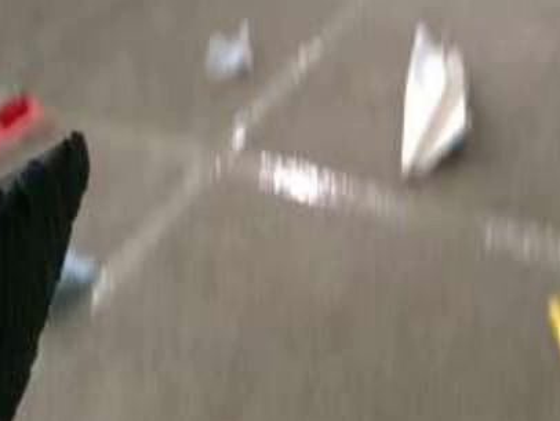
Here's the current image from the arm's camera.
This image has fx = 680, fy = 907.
What depth would a depth sensor at the camera report for point 193,6? (in mm) Tell me briefly. Maybe 1490 mm.
What depth would a depth sensor at the camera report for point 375,387? (in mm) Tell me briefly. Maybe 687 mm.
What depth would a depth sensor at the camera report for point 436,228? (in mm) Tell me briefly. Maybe 821 mm.
What depth would a depth sensor at the camera report for point 477,86? (in mm) Tell me briefly. Maybe 1009 mm.
What depth would a depth sensor at the camera report for point 557,200? (in mm) Tell me briefly. Maybe 804 mm.
What depth would a depth sensor at the camera report for point 133,191? (in mm) Tell me briefly. Maybe 1035 mm.
